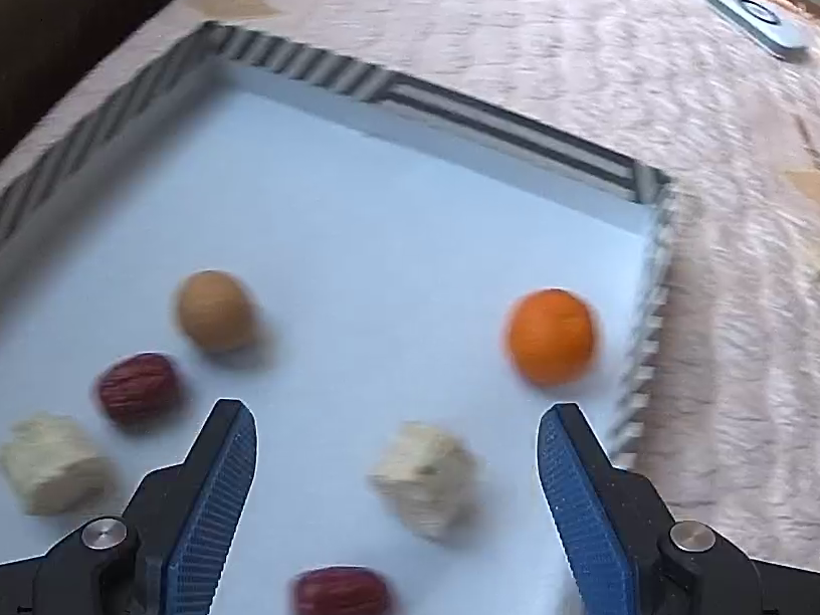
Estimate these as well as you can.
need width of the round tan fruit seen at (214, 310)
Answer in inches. Just about 1 inch.
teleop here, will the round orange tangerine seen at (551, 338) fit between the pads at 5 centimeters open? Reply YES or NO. YES
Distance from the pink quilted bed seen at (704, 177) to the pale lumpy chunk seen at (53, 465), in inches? I get 12 inches.
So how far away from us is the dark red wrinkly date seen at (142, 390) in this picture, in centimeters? Looks like 18 centimeters.
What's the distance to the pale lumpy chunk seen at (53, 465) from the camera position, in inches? The camera is 6 inches from the pale lumpy chunk seen at (53, 465).
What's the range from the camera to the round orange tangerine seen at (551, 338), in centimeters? Looks like 19 centimeters.
